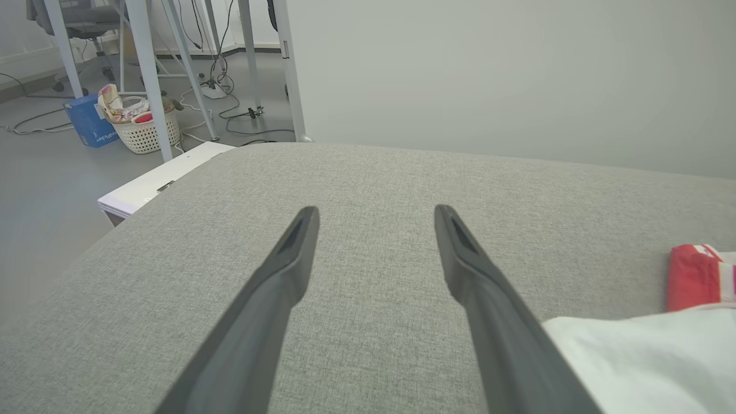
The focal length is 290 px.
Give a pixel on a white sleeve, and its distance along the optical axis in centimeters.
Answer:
(652,360), 12.5 centimeters

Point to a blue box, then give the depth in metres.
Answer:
(91,120), 1.149 metres

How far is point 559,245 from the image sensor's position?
0.24 metres

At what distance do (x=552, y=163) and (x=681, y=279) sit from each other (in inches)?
8.00

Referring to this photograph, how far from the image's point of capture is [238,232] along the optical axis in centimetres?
26.3

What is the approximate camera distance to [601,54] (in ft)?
1.48

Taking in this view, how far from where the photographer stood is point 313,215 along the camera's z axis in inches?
3.89

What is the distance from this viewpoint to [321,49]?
1.853 ft

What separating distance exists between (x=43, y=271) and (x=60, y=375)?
32.34 inches

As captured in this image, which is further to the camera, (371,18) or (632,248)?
(371,18)

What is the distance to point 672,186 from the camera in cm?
31.7

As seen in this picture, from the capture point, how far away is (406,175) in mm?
328

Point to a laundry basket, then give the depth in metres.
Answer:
(143,128), 1.102 metres

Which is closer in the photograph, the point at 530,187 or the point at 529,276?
the point at 529,276

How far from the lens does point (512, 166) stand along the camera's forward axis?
350 millimetres

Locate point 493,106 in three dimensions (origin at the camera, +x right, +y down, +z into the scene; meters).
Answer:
(0.237, -0.191, 0.546)

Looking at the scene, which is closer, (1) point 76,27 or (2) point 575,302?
(2) point 575,302

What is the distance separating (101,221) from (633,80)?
1322mm

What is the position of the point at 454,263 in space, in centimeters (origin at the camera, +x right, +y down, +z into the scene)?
(2.4, 1.6, 8.3)

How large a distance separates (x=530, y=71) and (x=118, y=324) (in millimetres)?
627
